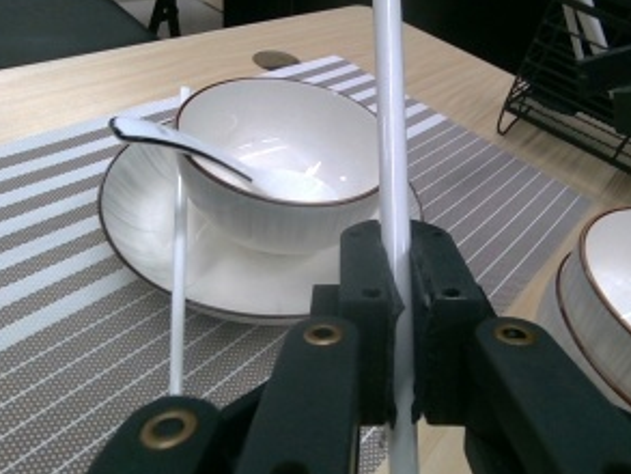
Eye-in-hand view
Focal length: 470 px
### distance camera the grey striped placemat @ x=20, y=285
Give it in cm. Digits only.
24.1

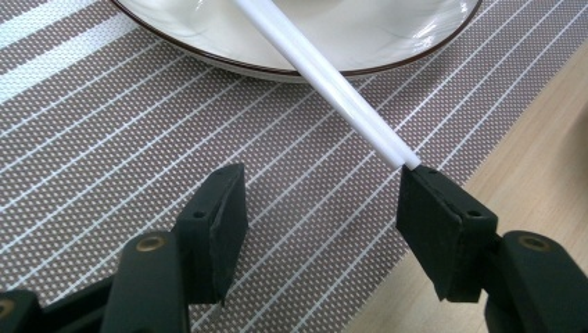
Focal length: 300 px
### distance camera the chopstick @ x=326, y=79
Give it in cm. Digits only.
8.0

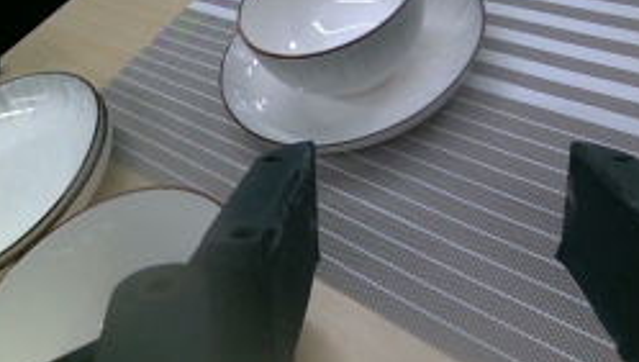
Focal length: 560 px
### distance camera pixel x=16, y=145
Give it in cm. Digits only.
45.7

